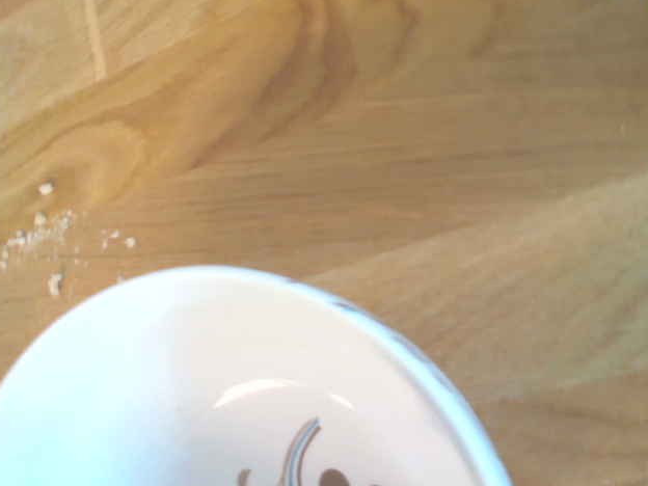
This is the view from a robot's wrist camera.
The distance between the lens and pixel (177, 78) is 0.24 m.
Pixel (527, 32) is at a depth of 0.19 m.
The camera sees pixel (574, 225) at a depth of 0.18 m.
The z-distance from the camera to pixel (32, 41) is 0.27 m.
